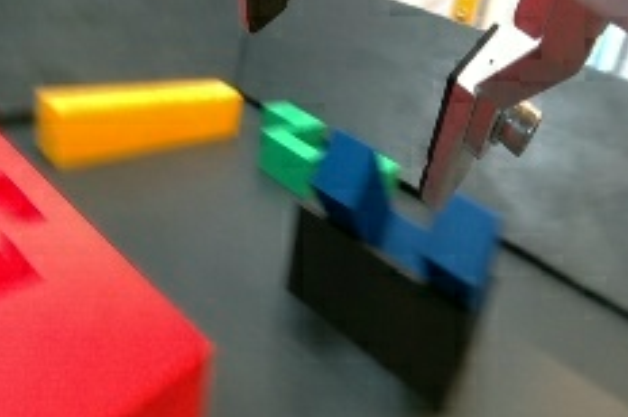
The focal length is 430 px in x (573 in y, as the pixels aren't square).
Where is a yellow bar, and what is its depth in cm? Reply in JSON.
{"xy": [77, 125], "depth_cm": 33.9}
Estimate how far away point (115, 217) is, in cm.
30.5
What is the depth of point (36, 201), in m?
0.195
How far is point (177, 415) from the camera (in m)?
0.148
